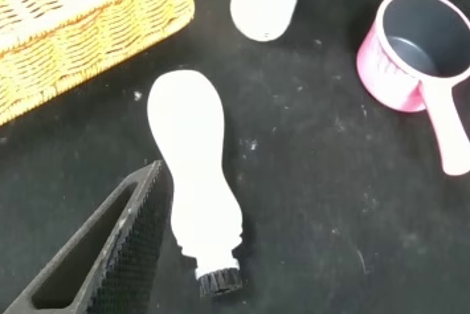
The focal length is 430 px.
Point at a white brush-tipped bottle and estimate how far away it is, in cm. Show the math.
Location: (184, 101)
Endpoints: (177, 72), (221, 293)
Apparent size = sqrt((221 - 177)**2 + (293 - 72)**2) = 225 px
Real size ~ 14.6 cm
Depth = focal length * real size / apparent size = 430 * 14.6 / 225 = 27.9 cm
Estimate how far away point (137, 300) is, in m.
0.098
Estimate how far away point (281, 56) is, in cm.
35.1
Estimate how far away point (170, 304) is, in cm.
26.5
